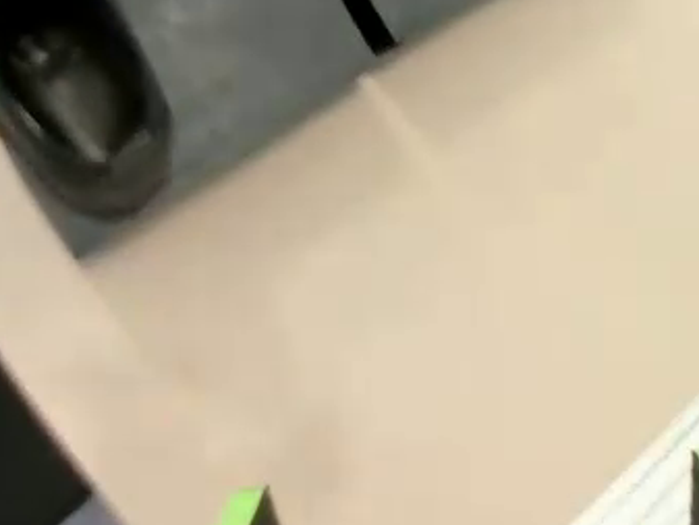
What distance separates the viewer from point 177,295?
18.76 inches

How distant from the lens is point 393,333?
1.620 feet

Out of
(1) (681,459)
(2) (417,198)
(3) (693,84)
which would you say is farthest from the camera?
(1) (681,459)

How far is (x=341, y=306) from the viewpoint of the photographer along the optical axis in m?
0.491

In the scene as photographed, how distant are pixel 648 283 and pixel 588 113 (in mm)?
135

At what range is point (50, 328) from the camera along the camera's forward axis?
1.517 feet

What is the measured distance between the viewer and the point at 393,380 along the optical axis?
0.489 meters

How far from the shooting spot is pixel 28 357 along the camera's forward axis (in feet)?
1.502

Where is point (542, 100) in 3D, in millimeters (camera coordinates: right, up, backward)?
(139, 119, -530)

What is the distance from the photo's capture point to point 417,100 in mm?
515

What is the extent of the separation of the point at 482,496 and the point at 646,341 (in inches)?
6.57

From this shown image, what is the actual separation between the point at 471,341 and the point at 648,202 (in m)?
0.175

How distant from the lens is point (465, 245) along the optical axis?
0.508m

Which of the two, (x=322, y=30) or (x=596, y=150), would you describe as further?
(x=596, y=150)

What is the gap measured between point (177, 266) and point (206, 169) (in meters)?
0.086

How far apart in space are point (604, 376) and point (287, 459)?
0.230m

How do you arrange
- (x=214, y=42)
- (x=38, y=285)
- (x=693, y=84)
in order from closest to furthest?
(x=214, y=42), (x=38, y=285), (x=693, y=84)

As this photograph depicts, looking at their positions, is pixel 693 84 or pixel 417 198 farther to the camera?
pixel 693 84

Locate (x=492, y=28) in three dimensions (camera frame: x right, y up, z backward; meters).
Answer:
(0.102, 0.174, -0.531)

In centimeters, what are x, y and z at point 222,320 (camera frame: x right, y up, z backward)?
(-8.2, -3.7, -47.9)

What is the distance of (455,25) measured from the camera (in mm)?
527

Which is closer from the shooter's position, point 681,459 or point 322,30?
point 322,30

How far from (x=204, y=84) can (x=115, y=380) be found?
7.59 inches
